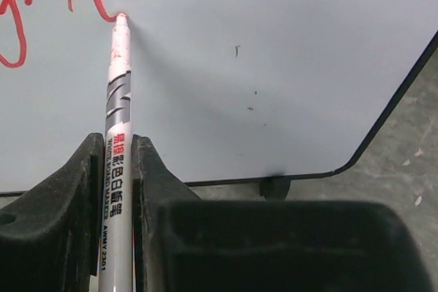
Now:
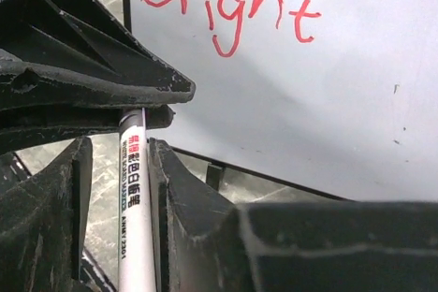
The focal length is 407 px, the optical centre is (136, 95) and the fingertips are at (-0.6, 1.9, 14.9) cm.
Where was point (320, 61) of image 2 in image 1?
[143, 40]
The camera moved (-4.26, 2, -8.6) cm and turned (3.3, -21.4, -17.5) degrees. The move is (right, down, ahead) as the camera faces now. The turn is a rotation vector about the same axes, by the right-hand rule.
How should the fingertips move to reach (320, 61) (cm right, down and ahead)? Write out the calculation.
Same point in image 1: (143, 40)
Lens distortion: small
Without the rotation = (143, 40) rotated by (-3.3, 21.4, 17.5) degrees = (315, 89)
Shift in y = 89 - 61 = 28 px
Pixels from centre = 89 - 95 = -6 px
Depth = (focal length * move down - pixels from centre * move ahead) / shift = (407 * 2 - (-6) * (-8.6)) / 28 = (814 - 51.6) / 28 = 762.4 / 28 = 27.2 cm
Right of the camera = (x - centre x) * depth / focal length = (320 - 136) * 27.2 / 407 = 12.3 cm
Down from the camera = (y - centre y) * depth / focal length = (61 - 95) * 27.2 / 407 = -2.3 cm
Offset = (right, down, depth) - fingertips = (12.3, -2.3, 27.2) - (-0.6, 1.9, 14.9) = (12.9, -4.2, 12.3) cm
If I closed now, would that point be between the fingertips? no
